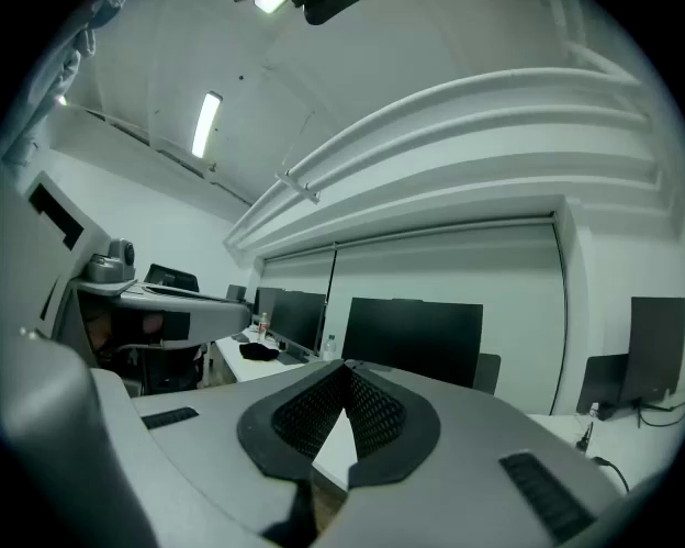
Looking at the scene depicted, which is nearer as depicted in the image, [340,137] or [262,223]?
[340,137]

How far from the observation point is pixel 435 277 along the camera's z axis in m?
0.98

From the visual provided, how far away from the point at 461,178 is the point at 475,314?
873 millimetres

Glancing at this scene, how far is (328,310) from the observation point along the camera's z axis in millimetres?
1507

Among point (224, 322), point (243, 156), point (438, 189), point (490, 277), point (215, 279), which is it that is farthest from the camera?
point (215, 279)

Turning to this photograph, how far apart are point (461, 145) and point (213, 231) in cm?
378.3

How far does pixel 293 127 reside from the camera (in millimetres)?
1681

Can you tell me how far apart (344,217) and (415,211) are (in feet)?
2.11

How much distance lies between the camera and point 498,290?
717mm

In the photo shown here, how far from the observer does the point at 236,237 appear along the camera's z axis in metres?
2.75

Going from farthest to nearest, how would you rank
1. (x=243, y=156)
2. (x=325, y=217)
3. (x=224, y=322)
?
(x=243, y=156) > (x=325, y=217) > (x=224, y=322)

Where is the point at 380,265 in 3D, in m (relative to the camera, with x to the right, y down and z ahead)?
(0.297, -0.070, 1.282)

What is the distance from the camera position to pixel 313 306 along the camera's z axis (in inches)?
34.77

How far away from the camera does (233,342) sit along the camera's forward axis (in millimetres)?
1002

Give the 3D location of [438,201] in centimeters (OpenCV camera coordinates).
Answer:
(58.1, -44.4, 88.1)

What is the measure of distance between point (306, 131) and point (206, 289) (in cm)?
301.1

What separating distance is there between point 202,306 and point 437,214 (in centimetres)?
116.8

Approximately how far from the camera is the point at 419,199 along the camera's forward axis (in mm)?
971

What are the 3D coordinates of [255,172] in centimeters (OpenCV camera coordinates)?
(-156.3, -181.4, 252.7)

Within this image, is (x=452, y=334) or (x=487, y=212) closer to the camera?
(x=452, y=334)

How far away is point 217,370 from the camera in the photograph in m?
1.65

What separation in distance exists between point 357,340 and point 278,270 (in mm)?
2002
